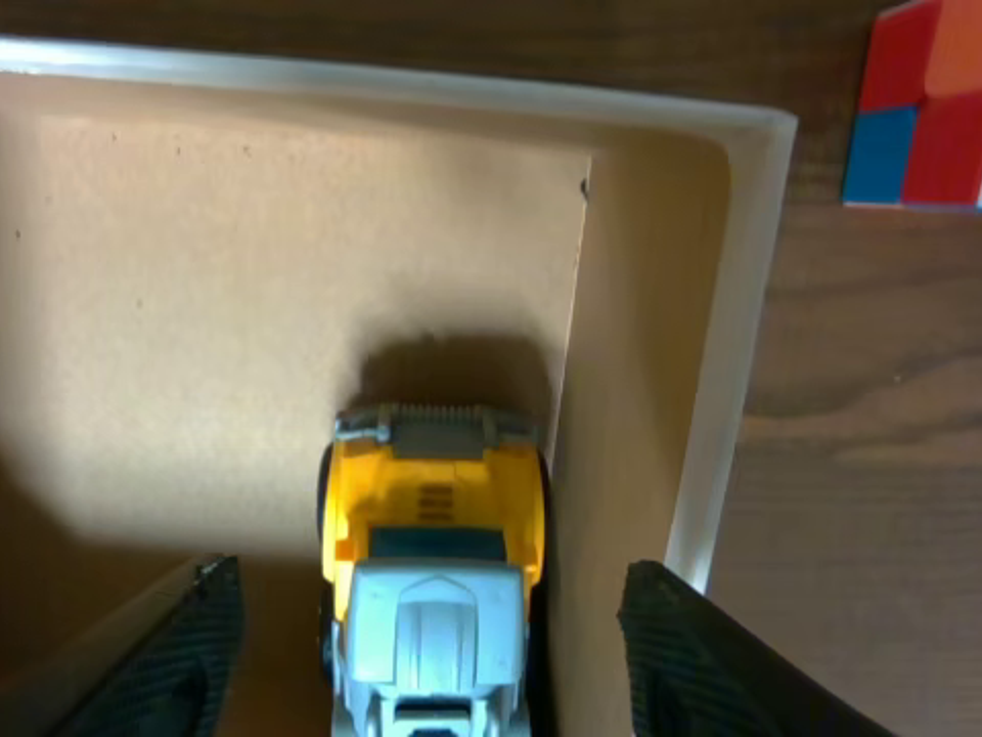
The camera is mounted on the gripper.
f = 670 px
What vertical offset, in the gripper frame, lies between the multicoloured puzzle cube at (972, 111) and the gripper's approach axis? I need it in cm.
Up 6.2 centimetres.
how much left or right till im lined up with the multicoloured puzzle cube at (972, 111)
I need it in cm.
Right 11.8 centimetres.
How far away from the viewer does the multicoloured puzzle cube at (972, 111) sit? I need it in cm.
14.2 centimetres.
